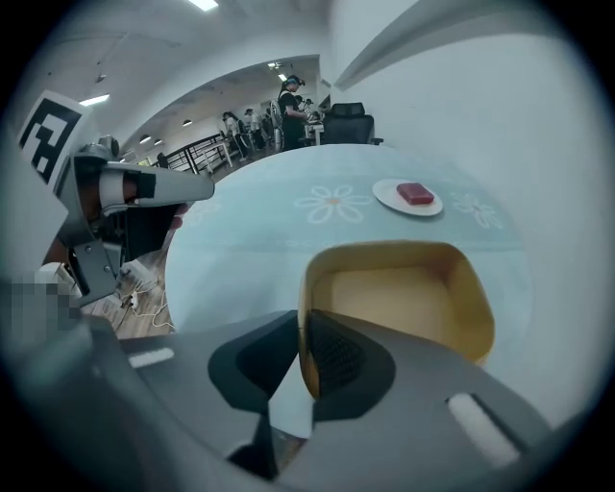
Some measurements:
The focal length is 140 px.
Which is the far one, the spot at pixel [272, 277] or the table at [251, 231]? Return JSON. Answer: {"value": "table at [251, 231]"}
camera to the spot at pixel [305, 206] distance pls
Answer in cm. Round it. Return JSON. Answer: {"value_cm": 29}
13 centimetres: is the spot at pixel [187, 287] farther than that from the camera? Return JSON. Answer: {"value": true}
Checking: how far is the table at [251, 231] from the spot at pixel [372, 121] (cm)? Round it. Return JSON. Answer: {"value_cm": 155}
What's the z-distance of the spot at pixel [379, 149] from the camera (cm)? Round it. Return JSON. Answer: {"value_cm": 57}
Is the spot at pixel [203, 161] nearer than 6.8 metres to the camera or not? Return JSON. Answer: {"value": true}
